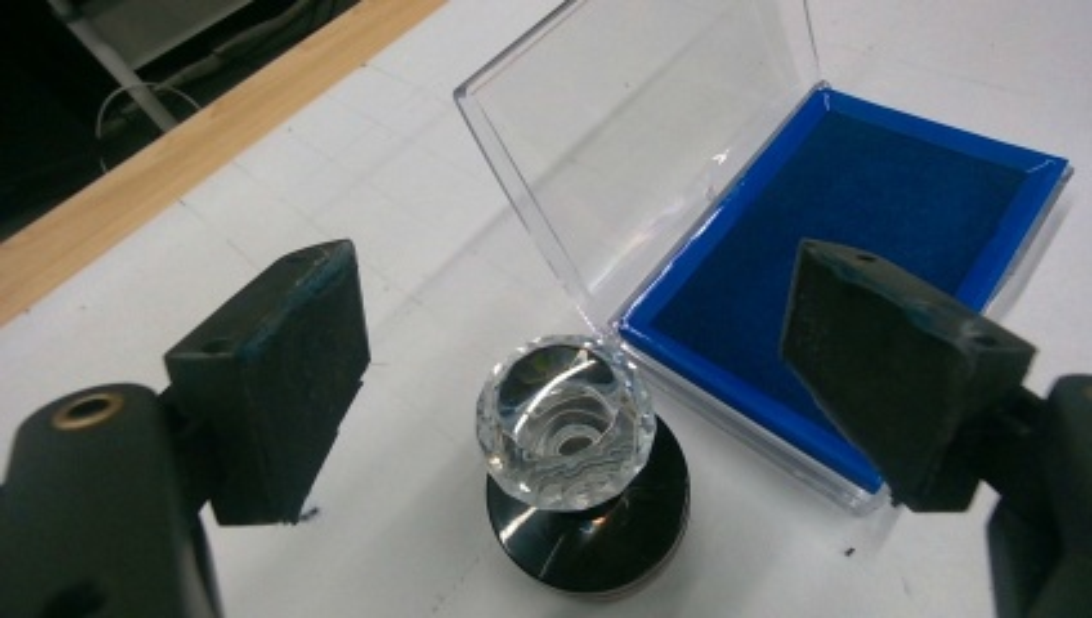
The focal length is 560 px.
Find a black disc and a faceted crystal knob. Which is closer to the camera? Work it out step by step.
Black disc: pixel (596, 549), depth ≈ 13.4 cm
Faceted crystal knob: pixel (567, 418), depth ≈ 10.5 cm
Depths: 10.5 < 13.4
Answer: faceted crystal knob
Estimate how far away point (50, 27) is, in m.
1.13
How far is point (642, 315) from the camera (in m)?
0.17
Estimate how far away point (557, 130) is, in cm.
15.1
